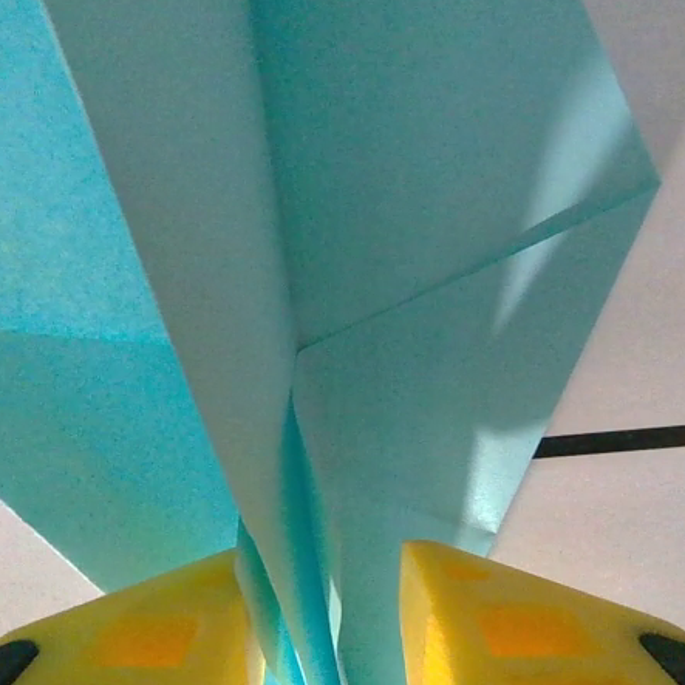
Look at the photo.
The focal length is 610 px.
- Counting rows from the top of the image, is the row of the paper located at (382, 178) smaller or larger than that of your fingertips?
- smaller
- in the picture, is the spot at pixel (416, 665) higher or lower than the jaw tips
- lower
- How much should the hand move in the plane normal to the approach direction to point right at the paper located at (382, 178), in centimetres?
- 0.8 centimetres right, 5.4 centimetres up
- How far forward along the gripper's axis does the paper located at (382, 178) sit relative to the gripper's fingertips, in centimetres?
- 2.8 centimetres
